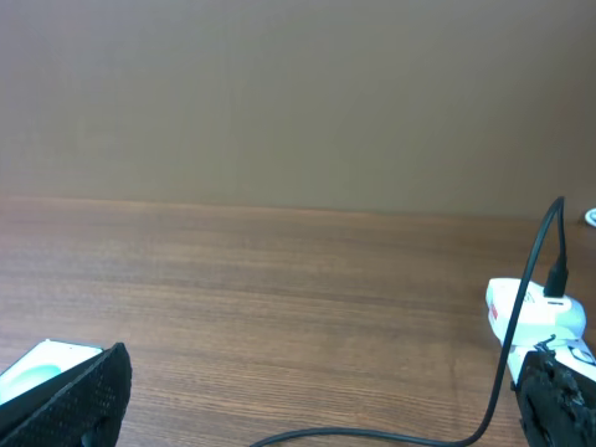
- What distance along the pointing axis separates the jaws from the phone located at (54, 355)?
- 0.192 meters
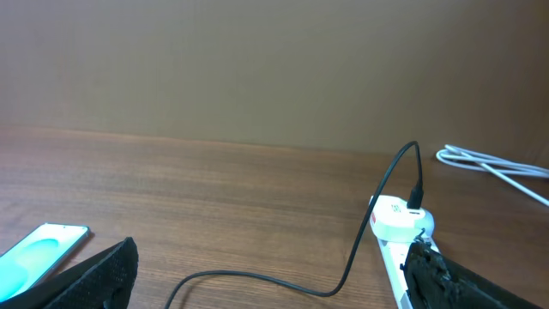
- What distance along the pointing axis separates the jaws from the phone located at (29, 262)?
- 0.155 meters
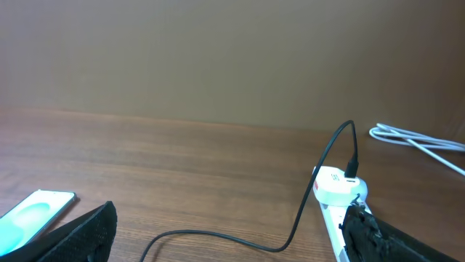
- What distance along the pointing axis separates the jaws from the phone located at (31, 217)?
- 0.164 meters
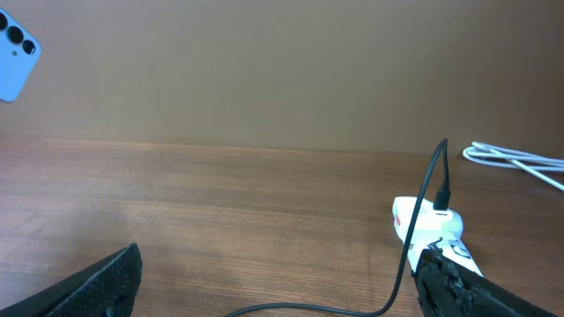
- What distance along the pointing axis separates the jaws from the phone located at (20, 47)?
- 0.203 meters
